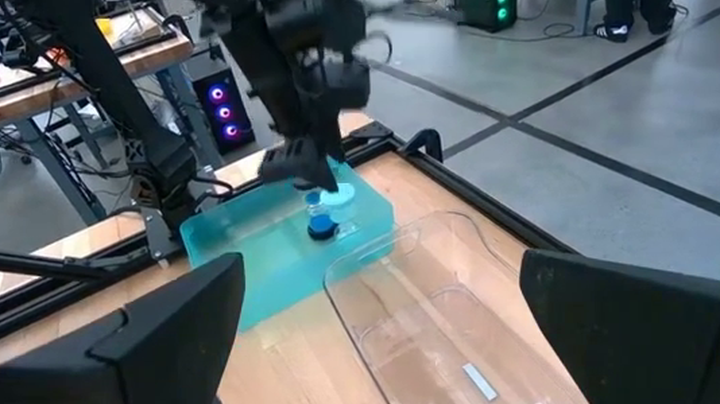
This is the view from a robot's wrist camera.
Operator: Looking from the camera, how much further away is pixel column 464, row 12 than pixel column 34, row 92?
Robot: It's 197 cm deeper.
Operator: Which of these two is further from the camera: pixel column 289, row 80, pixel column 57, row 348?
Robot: That's pixel column 289, row 80.
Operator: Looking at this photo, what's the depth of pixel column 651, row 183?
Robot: Maybe 179 cm.
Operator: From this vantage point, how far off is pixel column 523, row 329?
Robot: About 47 cm from the camera.
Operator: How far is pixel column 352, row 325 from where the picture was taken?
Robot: The depth is 51 cm.
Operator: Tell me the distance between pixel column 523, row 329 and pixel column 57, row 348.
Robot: Estimated: 47 cm.
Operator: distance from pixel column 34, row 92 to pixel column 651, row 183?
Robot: Roughly 239 cm.
